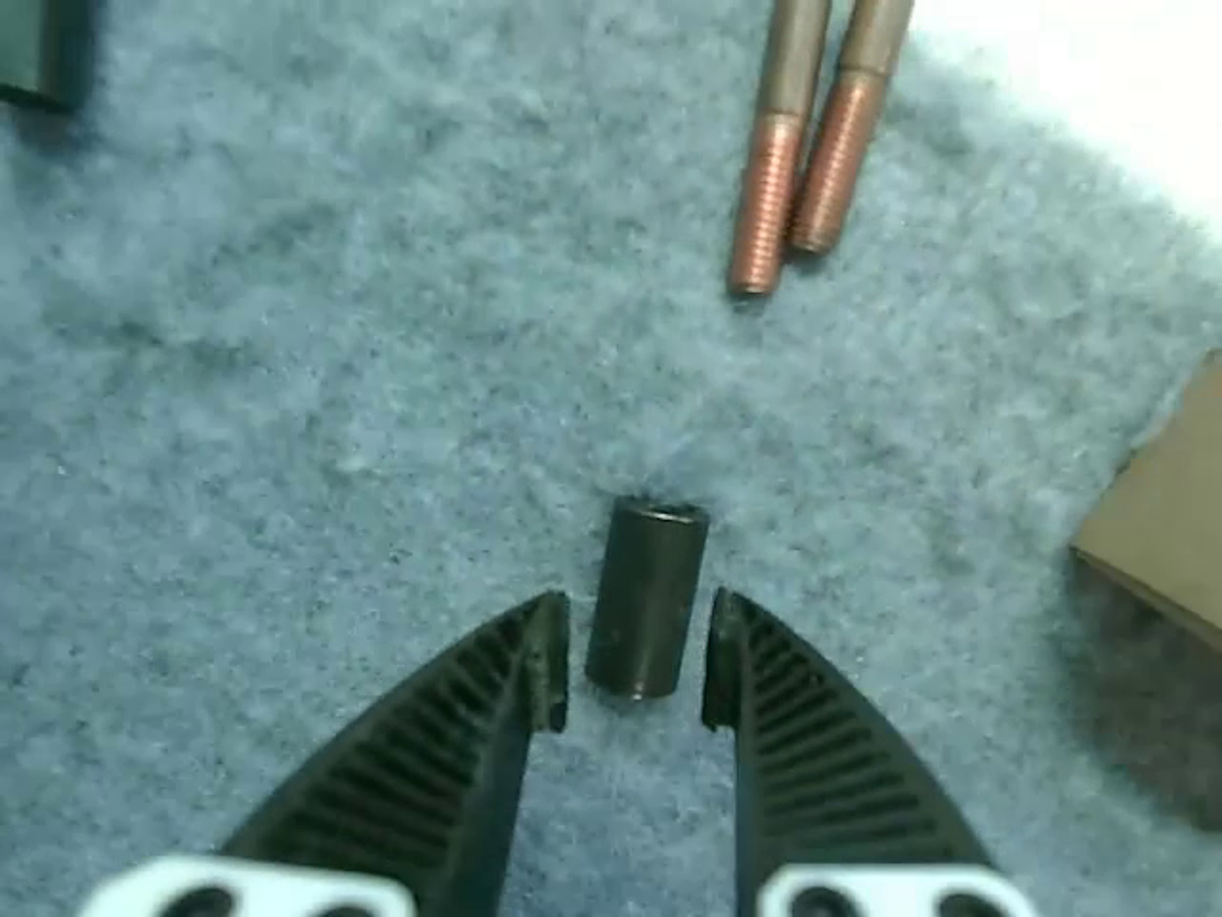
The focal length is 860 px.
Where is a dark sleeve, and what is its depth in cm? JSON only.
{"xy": [648, 593], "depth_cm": 15.0}
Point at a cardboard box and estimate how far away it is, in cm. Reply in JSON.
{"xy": [1167, 528], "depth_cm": 13.9}
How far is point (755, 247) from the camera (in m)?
0.15
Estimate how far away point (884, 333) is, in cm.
15.7
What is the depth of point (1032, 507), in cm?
16.1
